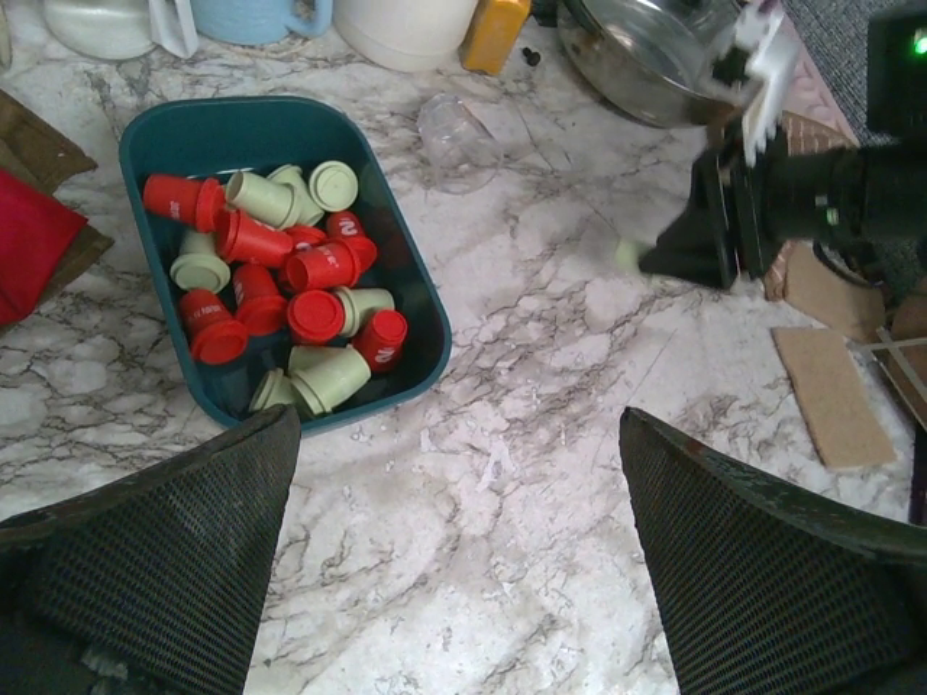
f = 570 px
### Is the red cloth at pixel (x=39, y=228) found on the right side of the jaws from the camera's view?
No

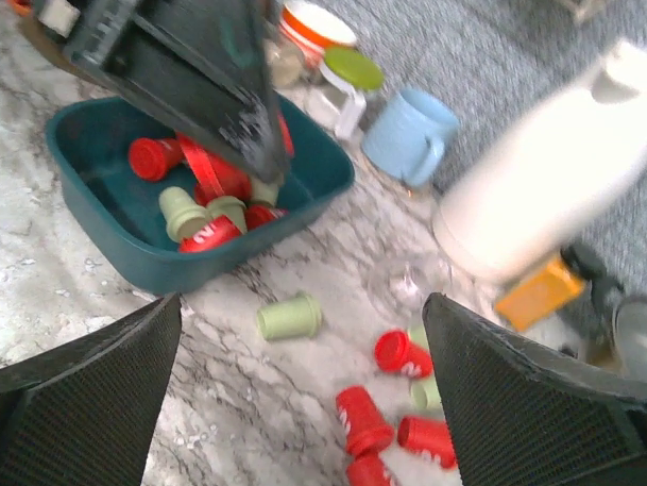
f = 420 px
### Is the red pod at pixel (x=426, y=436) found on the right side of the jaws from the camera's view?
Yes

